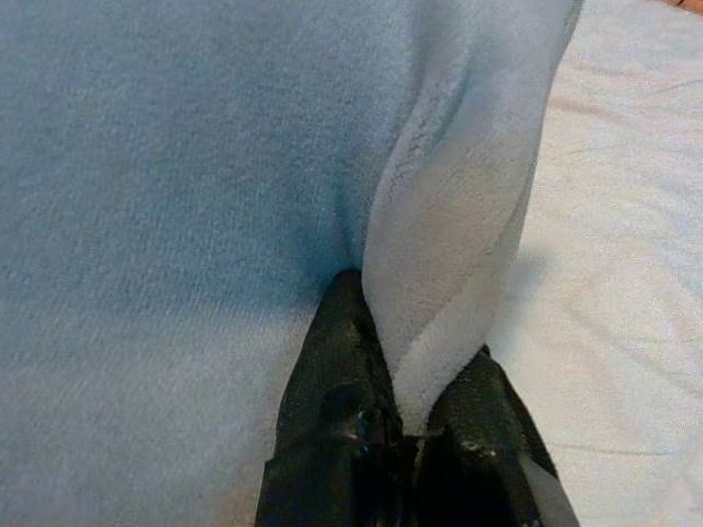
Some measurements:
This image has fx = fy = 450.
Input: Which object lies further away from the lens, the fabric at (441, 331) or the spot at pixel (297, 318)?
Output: The spot at pixel (297, 318)
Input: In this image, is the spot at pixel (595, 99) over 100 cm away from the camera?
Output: No
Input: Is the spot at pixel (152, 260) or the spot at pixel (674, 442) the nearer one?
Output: The spot at pixel (152, 260)
